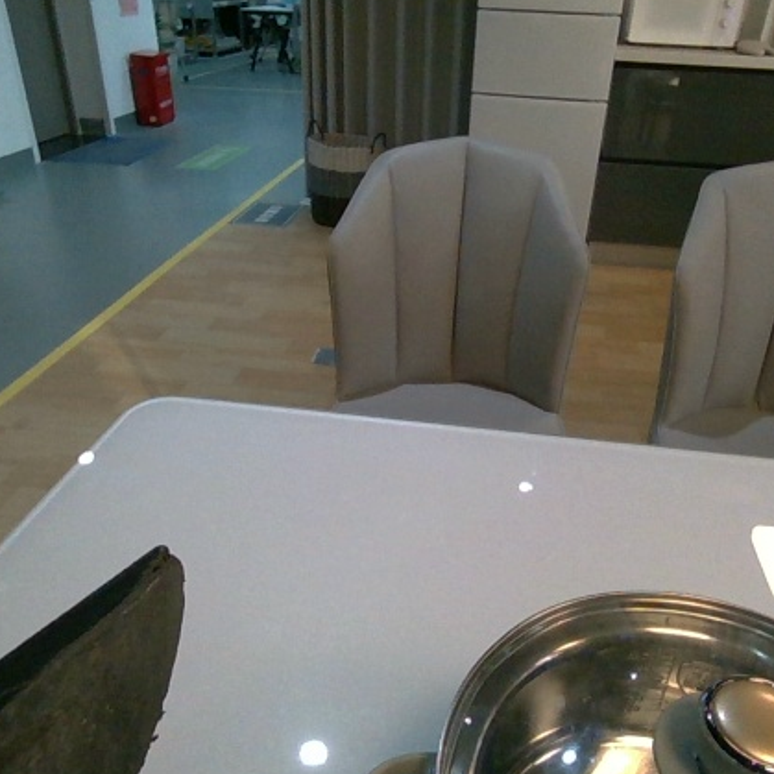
Which half of the photo could be discarded by mistake without losing the part of the pot at x=564, y=747, left or right?
Answer:
left
Laying a cloth over one half of the frame, left or right, which half leaves the knob at x=761, y=732 uncovered?
Answer:
left
Where should a highlight box go to cover the knob at x=761, y=732, left or right?
Answer:
right
